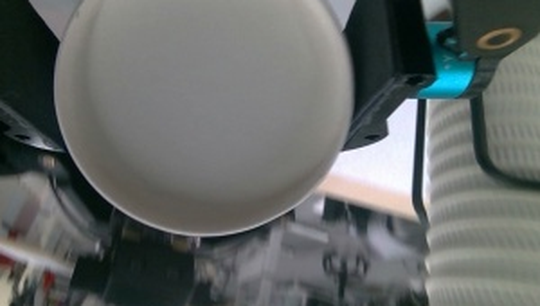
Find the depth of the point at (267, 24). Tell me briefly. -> The camera depth at the point at (267, 24) is 8.2 cm.
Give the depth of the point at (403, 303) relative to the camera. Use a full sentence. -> The z-distance from the camera to the point at (403, 303) is 378.8 cm.
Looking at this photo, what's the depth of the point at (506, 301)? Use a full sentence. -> The distance between the lens and the point at (506, 301) is 18.5 cm.
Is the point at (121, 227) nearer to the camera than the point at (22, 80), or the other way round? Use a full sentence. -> Of the point at (121, 227) and the point at (22, 80), the one nearer the lens is the point at (22, 80).
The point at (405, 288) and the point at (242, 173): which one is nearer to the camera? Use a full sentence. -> Comparing the point at (405, 288) with the point at (242, 173), the nearer to the camera is the point at (242, 173).
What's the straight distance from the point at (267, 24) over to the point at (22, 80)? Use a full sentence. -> The segment joining the point at (267, 24) and the point at (22, 80) has a length of 5.4 cm.
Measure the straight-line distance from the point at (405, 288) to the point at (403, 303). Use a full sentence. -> The distance separating the point at (405, 288) and the point at (403, 303) is roughly 20.7 cm.
